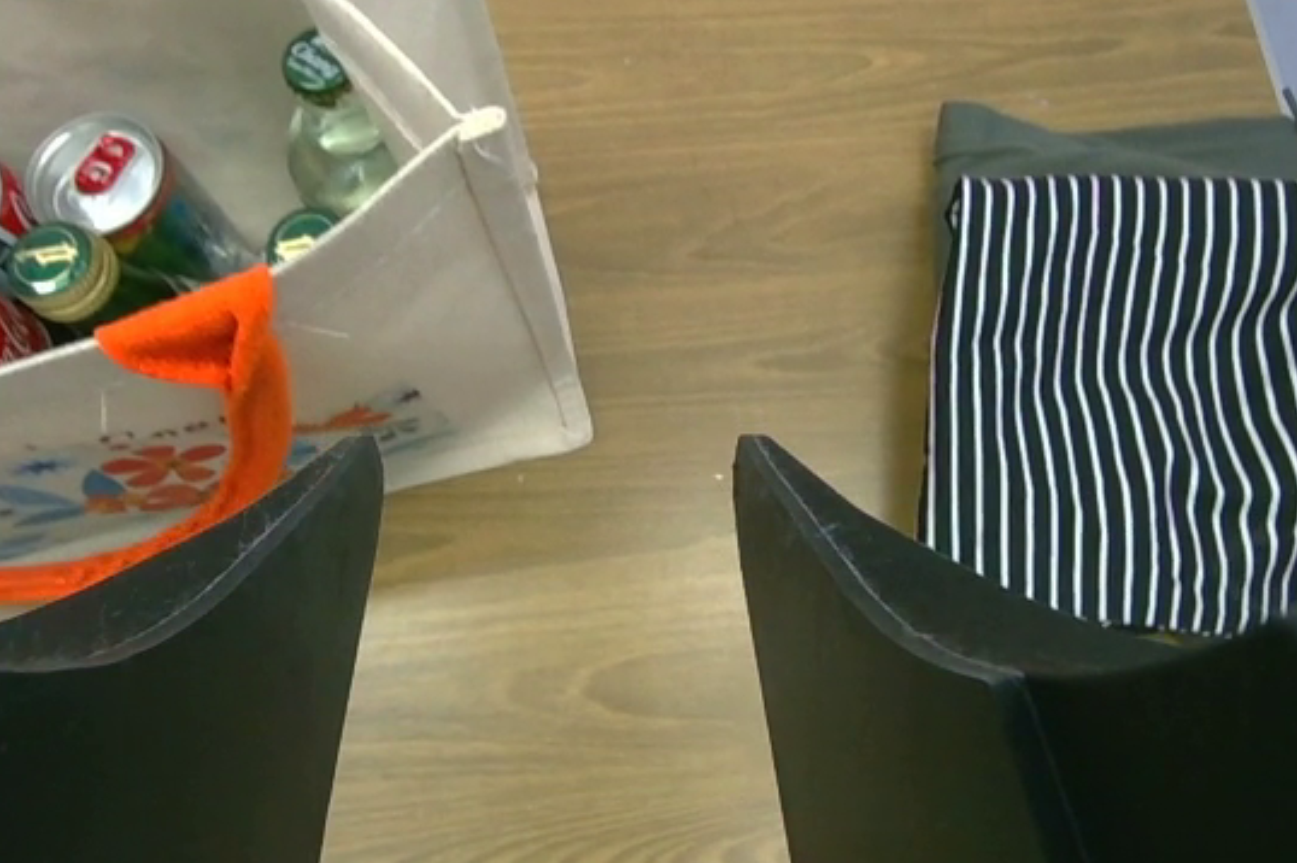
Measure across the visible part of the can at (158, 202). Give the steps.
Actual size ≈ 9.0 cm
Endpoints: (39, 147), (247, 243)
Size in pixels = √((247 - 39)² + (243 - 147)²) = 229 px
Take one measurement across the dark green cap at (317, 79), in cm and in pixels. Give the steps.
Actual size ≈ 2.5 cm
Endpoints: (291, 43), (334, 102)
Size in pixels = √((334 - 291)² + (102 - 43)²) = 73 px
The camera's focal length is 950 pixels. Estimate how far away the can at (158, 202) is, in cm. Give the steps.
Distance from the camera = focal length · actual size / size in pixels = 950 · 9.0 / 229 = 37.3 cm
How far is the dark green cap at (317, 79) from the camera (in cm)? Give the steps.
Distance from the camera = focal length · actual size / size in pixels = 950 · 2.5 / 73 = 32.5 cm
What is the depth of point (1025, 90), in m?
0.496
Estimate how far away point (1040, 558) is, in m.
0.375
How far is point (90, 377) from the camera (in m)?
0.203
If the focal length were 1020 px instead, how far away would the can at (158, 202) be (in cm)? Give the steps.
Distance from the camera = focal length · actual size / size in pixels = 1020 · 9.0 / 229 = 40.1 cm
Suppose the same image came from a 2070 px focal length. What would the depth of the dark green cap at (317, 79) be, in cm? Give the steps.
Distance from the camera = focal length · actual size / size in pixels = 2070 · 2.5 / 73 = 70.9 cm
